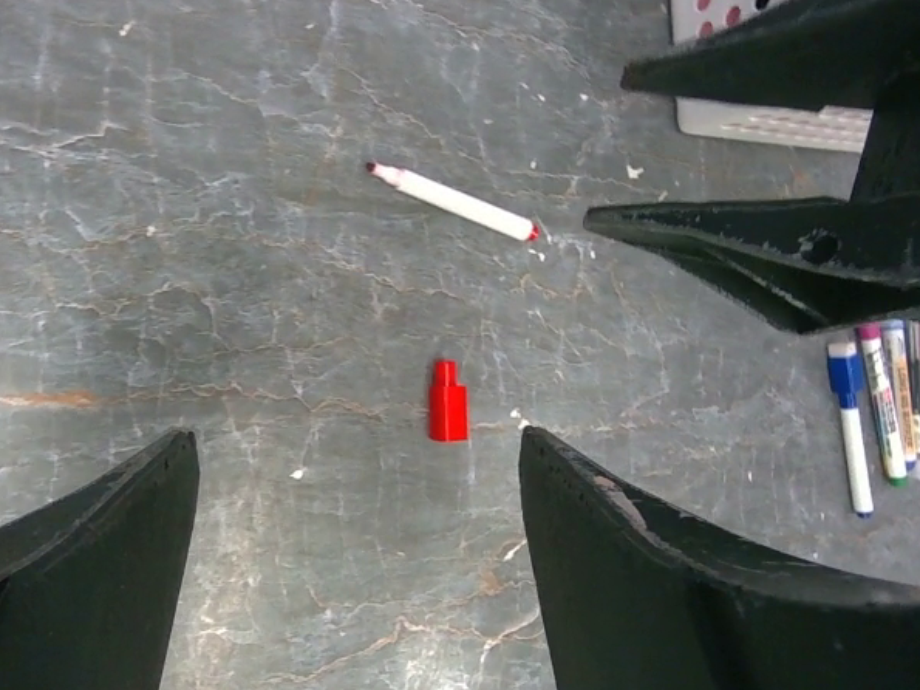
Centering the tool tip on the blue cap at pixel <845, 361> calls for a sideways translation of eleven inches right.
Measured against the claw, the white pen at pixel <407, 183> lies right.
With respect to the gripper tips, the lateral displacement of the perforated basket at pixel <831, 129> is ten inches right.
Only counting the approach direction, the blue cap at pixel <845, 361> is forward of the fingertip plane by seven inches.
